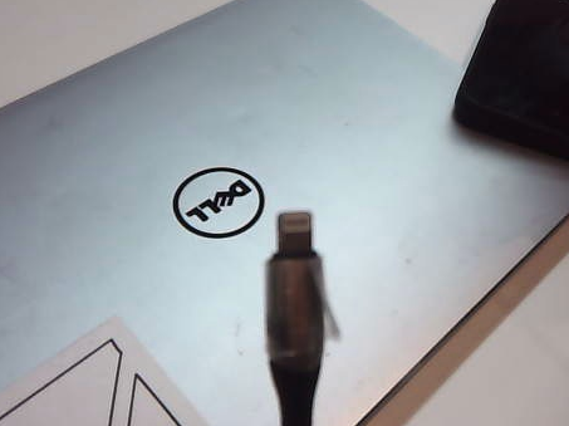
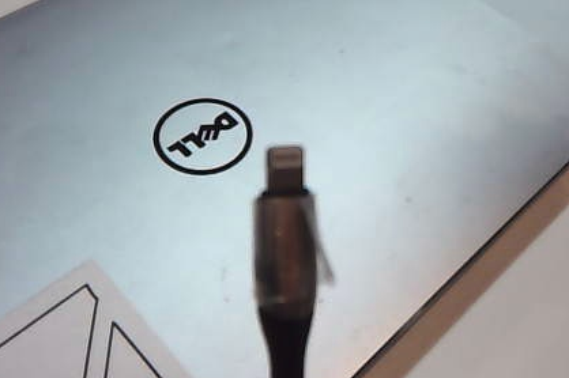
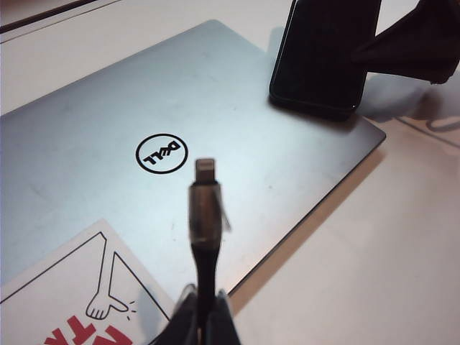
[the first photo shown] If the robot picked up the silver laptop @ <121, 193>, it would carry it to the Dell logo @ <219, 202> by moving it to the right in the frame.
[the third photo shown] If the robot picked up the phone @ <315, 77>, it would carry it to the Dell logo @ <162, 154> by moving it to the left in the frame.
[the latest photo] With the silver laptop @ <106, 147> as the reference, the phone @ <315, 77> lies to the right in the picture.
